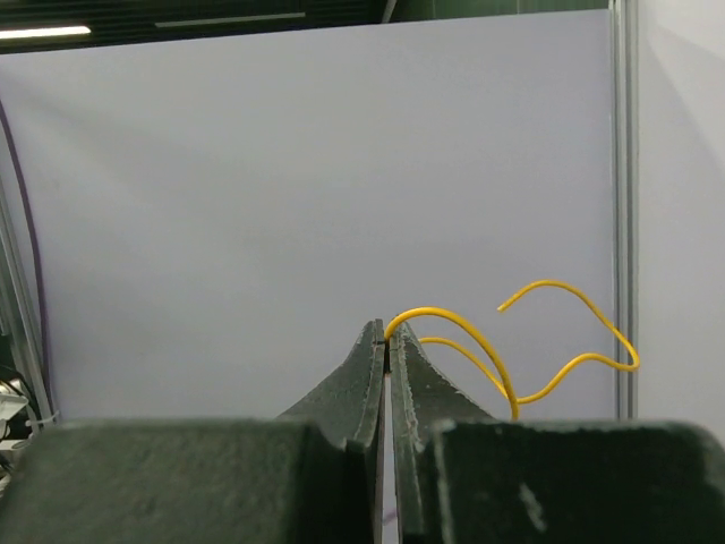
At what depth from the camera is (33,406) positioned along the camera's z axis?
823 mm

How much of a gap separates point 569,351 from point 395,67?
0.585m

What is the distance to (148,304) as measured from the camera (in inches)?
32.83

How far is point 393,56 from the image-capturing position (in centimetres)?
77.1

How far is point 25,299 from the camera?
2.625 feet

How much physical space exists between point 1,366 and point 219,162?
46.9cm

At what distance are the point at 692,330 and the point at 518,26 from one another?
546mm

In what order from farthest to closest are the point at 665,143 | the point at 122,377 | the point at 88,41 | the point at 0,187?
the point at 88,41 → the point at 122,377 → the point at 0,187 → the point at 665,143

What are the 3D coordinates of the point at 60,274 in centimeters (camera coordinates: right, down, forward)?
(-48.9, 0.5, 82.2)

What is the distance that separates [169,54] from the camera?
761mm

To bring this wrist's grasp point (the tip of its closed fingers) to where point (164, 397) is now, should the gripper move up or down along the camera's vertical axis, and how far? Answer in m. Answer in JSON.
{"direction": "down", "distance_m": 0.199}

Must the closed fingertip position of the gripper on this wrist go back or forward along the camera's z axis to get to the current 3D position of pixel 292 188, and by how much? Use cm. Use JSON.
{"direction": "forward", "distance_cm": 65.6}

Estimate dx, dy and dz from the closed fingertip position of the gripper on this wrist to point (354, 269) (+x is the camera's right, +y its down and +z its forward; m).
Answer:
(-0.021, -0.022, 0.685)

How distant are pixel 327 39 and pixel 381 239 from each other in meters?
0.326

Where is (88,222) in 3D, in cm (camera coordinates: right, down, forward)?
(-43.5, -7.9, 80.6)

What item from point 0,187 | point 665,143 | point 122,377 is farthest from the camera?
point 122,377

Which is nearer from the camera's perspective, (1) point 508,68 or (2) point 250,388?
(1) point 508,68

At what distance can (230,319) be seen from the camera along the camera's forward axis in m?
0.844

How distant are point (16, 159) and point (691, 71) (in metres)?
0.998

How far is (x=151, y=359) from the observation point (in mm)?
853

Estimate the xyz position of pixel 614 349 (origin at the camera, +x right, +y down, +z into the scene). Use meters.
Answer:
(0.470, 0.145, 0.880)

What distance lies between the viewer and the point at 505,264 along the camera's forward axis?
84.2 cm

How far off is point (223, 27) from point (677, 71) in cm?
412.3

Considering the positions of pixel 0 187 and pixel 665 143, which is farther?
pixel 0 187

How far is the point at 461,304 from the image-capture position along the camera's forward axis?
33.64 inches

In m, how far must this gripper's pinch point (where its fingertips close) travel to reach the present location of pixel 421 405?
0.067

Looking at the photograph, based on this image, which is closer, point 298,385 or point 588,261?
point 588,261
